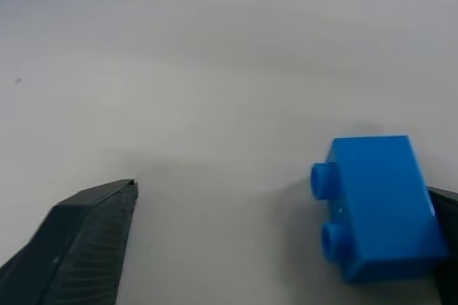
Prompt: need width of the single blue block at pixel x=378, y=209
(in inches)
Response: 0.9 in

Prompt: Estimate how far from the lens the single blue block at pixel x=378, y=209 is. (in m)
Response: 0.088 m

